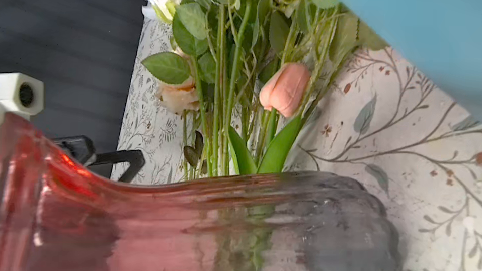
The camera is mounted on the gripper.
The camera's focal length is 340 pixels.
In image coordinates where y increases downward, which object has the bigger y value: the vase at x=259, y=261 or the pink flower at x=283, y=94?
Answer:
the vase
Rejecting the object shown lower in the frame, which of the vase or the pink flower at x=283, y=94 would be chosen?
Answer:
the pink flower
Which statement about distance from the camera is true: the pink flower at x=283, y=94 is nearer or the vase is nearer?
Answer:
the vase is nearer
